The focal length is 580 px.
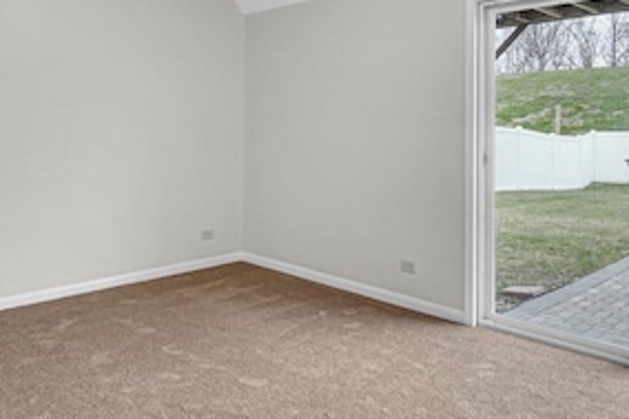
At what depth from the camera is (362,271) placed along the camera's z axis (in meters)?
4.34

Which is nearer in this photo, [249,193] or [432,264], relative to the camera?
[432,264]

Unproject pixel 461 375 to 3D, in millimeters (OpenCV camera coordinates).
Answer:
(731, 794, 3008)

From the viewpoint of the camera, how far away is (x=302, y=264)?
188 inches

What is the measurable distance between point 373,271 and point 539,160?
1.42 metres

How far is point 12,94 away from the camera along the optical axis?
12.4 ft

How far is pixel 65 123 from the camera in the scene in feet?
13.3

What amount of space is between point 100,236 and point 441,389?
2689mm

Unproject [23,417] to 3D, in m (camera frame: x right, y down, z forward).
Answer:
(-1.21, 0.84, 2.59)

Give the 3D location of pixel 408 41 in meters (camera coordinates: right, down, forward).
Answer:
(0.64, -1.16, 3.83)

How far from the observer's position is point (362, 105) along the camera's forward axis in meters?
4.18

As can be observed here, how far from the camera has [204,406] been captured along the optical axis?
106 inches

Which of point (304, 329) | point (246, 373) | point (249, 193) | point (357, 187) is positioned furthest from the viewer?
point (249, 193)

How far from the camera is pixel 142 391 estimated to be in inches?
112

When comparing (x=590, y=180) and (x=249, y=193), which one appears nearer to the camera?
(x=590, y=180)

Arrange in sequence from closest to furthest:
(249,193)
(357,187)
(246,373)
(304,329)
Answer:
(246,373) → (304,329) → (357,187) → (249,193)

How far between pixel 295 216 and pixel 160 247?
110 cm

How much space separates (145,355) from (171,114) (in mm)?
2091

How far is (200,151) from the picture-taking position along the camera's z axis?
4869 millimetres

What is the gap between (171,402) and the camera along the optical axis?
2726mm

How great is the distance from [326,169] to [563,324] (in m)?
1.94

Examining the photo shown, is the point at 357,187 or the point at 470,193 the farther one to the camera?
the point at 357,187

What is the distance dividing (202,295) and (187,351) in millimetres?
989
